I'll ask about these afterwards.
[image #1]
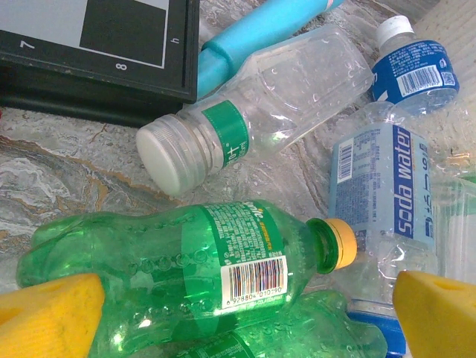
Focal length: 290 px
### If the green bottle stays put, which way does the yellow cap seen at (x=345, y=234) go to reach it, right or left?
left

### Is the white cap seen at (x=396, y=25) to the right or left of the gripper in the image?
right

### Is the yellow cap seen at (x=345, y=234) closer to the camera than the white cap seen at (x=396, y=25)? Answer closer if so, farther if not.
closer

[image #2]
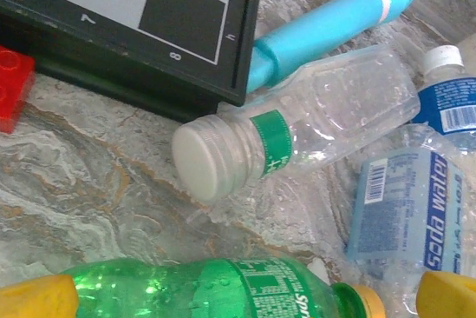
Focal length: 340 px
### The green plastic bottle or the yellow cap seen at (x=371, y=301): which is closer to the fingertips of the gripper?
green plastic bottle

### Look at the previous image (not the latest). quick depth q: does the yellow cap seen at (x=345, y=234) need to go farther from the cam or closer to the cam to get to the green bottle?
closer

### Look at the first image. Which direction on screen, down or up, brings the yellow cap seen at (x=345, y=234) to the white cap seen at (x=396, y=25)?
up

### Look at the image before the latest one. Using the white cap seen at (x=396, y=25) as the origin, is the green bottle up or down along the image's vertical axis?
down

